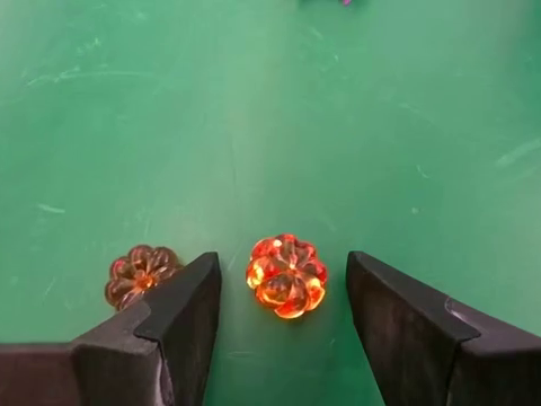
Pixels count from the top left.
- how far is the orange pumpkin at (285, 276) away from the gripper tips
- Around 0.010 m to the orange pumpkin at (285, 276).
